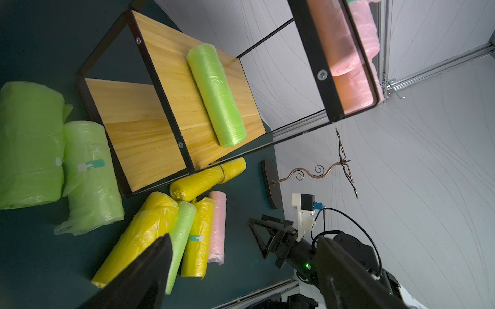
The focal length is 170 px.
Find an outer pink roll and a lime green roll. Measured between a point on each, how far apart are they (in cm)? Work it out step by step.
Outer pink roll: at (217, 254), depth ~ 37.1 cm
Lime green roll: at (208, 73), depth ~ 24.7 cm
Gap across the image ~ 31.3 cm
Depth gap = 37.1 - 24.7 = 12.4 cm
Straight-line distance = sqrt(gap across the image**2 + depth gap**2) = sqrt(31.3**2 + 12.4**2) = 33.7 cm
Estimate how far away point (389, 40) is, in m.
0.592
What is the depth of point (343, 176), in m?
0.822
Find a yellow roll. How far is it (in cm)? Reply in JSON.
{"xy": [195, 260], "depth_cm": 33.1}
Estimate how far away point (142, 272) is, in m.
0.067
